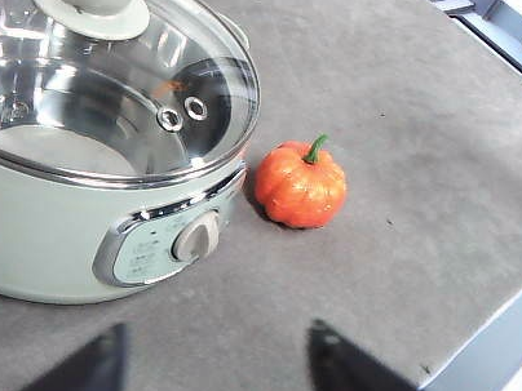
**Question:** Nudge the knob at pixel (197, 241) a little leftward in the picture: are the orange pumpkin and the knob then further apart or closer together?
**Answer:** further apart

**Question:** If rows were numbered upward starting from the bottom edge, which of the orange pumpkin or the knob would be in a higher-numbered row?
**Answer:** the orange pumpkin

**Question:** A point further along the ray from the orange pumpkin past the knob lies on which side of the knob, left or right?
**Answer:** left

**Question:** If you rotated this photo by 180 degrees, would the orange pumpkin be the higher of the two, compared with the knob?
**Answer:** no

